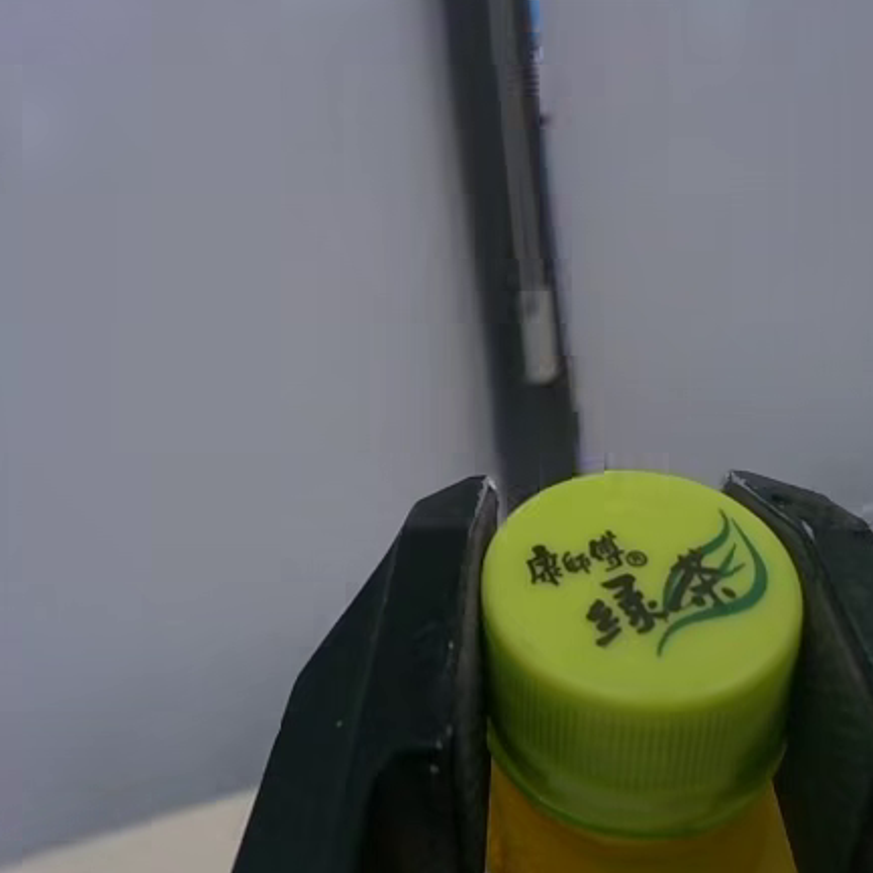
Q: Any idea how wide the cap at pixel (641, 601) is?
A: Around 27mm
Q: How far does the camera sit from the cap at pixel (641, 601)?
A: Around 72mm
